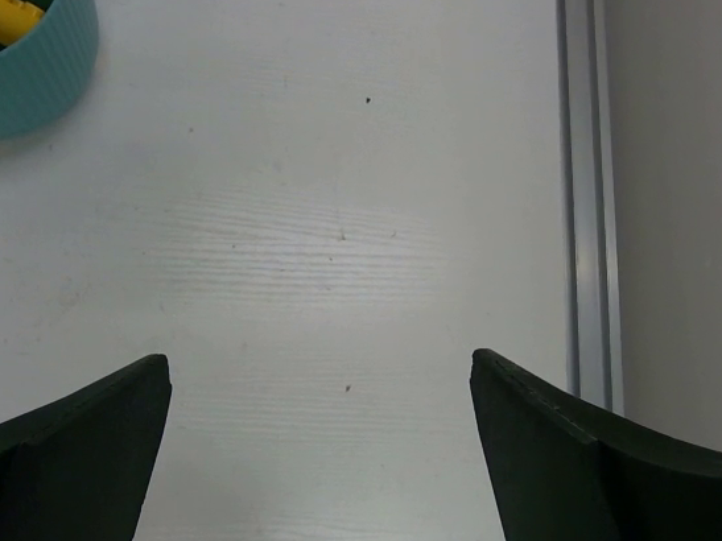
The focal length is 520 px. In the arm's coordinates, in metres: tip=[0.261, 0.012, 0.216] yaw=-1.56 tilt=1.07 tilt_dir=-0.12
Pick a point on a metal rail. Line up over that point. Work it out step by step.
Metal rail: at (584, 186)
Where the gripper would land: (261, 378)
Gap right in the image ≈ 0.258 m
Gap up in the image ≈ 0.152 m
Image right, in the arm's axes = (cos(yaw), sin(yaw)) = (cos(-1.56), sin(-1.56)) = (0.011, -1.000)
Image up, in the arm's axes = (-sin(yaw), cos(yaw)) = (1.000, 0.011)
Move = gap right × image right + gap up × image up = 0.258 × (0.011, -1.000) + 0.152 × (1.000, 0.011) = (0.155, -0.256) m
New position = tip + move = (0.261, 0.012) + (0.155, -0.256) = (0.416, -0.244) m
Distance to move = √(0.155² + (-0.256)²) = 0.299 m
Lined up already (within 0.02 m)? 0.299 ≥ 0.02, so no
